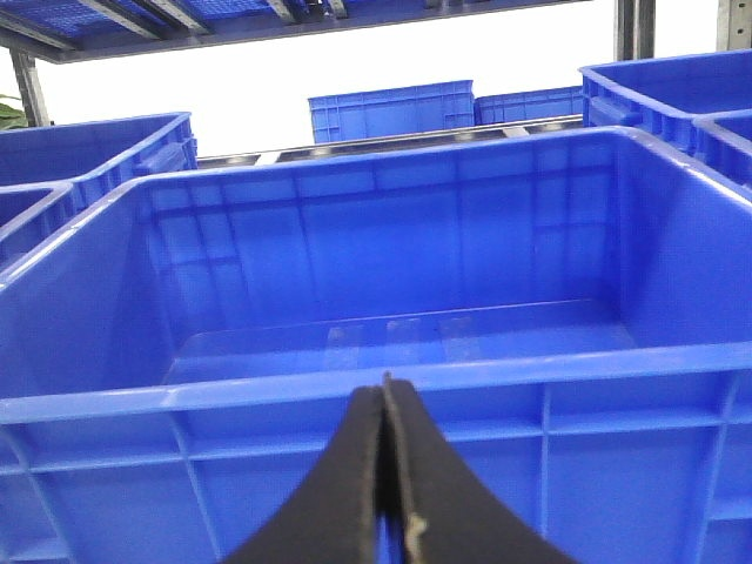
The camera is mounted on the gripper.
- What distance is the blue bin at pixel (555, 282) from the robot's fingertips in centimeters?
- Straight-line range from the fingertips to the blue bin at pixel (555, 282): 43.6 centimeters.
